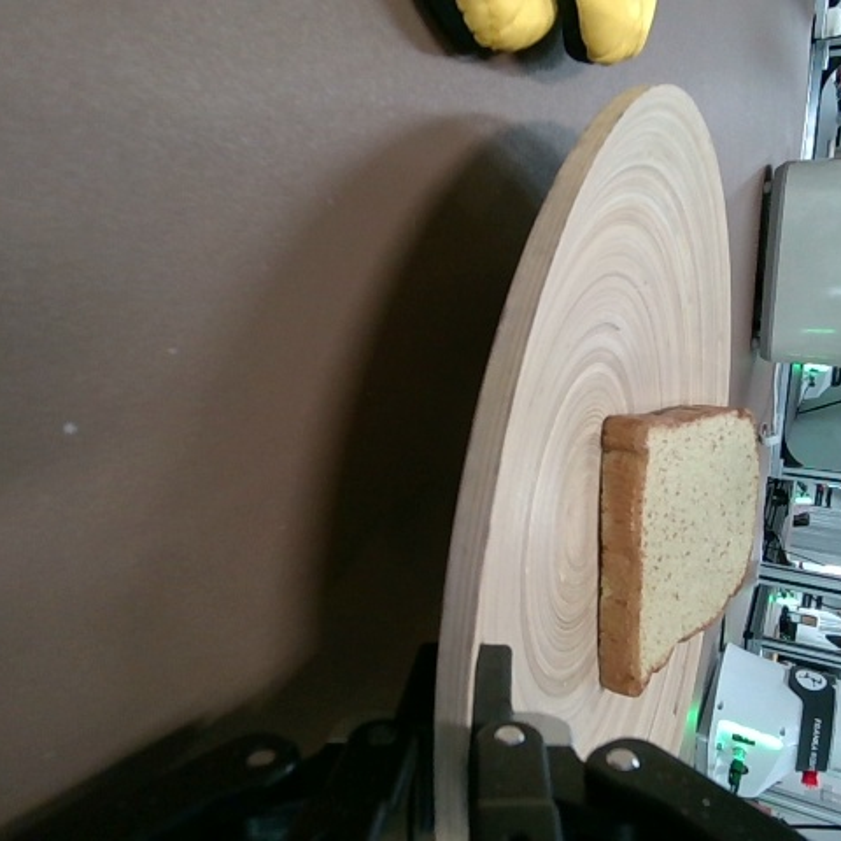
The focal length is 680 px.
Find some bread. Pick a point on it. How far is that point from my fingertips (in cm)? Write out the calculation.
Where the fingertips would meet: pixel (462, 684), depth ≈ 16.4 cm
Bread: pixel (680, 468), depth ≈ 27.4 cm
Forward = object depth - fingertip depth = 27.4 - 16.4 = 11.0 cm
Right of the fingertips ≈ 8.1 cm
Down from the fingertips ≈ -4.6 cm
Total distance = √(forward² + right² + down²) = √(11.0² + 8.1² + (-4.6)²) = 14.4 cm
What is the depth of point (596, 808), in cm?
10.7
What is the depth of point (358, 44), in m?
0.137
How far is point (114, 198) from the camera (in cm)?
9.5
